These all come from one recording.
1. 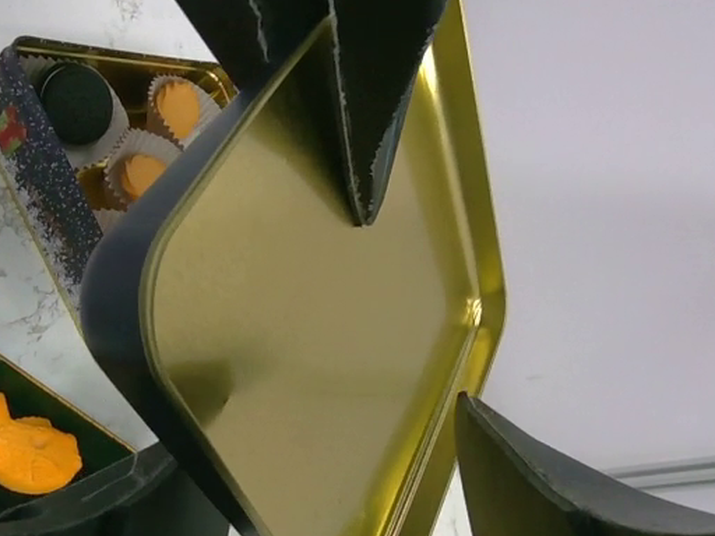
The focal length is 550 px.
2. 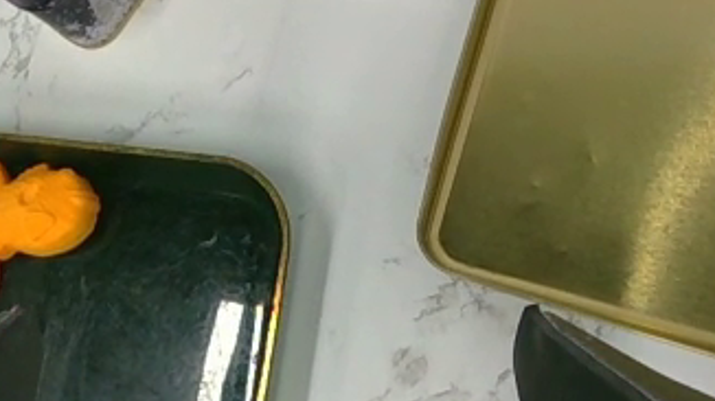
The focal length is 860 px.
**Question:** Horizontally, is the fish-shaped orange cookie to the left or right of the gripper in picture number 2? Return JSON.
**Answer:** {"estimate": "left"}

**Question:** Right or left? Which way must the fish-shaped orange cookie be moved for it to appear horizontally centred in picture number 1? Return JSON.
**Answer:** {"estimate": "right"}

